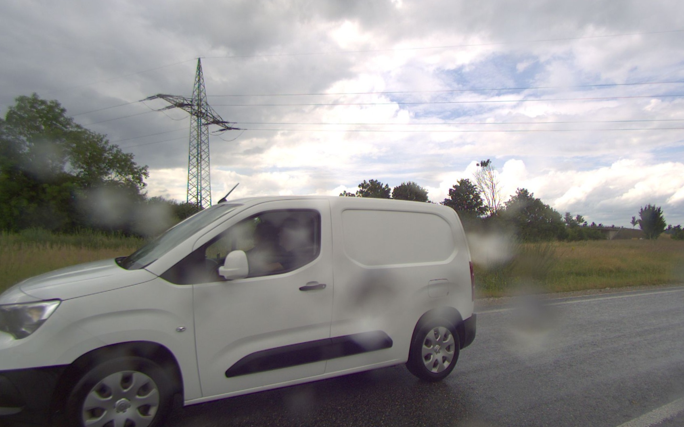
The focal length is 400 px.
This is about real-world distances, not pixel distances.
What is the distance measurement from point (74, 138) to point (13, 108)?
500 centimetres

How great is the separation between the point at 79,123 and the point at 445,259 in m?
43.3

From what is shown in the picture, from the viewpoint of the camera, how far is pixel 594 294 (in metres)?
9.56

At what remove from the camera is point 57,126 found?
3556cm

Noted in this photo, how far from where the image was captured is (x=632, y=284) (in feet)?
39.3

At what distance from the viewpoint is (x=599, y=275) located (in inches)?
511

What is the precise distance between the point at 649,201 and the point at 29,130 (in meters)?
74.8

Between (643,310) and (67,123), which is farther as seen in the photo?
(67,123)

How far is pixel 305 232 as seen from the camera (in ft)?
11.0

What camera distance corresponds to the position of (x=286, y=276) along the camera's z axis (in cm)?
319

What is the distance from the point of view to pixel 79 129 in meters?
35.9

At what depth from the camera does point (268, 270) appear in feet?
10.1

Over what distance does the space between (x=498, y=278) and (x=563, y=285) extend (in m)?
8.35

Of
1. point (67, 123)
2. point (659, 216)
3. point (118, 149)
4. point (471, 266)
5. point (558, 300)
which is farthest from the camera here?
point (659, 216)

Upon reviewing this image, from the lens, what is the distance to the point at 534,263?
14452 mm

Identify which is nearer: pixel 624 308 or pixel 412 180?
pixel 624 308

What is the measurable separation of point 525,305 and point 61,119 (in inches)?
1736

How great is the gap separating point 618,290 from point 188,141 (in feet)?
176

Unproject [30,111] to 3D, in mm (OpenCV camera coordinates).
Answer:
(-28114, -8835, 35892)

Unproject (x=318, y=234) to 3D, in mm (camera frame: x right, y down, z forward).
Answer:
(-208, 175, 3421)

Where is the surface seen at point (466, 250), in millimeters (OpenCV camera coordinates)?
(1332, 383, 4259)

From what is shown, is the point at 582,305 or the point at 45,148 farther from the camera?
the point at 45,148

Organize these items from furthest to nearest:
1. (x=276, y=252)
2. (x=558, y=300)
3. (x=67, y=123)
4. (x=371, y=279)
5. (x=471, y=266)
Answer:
(x=67, y=123) → (x=558, y=300) → (x=471, y=266) → (x=371, y=279) → (x=276, y=252)
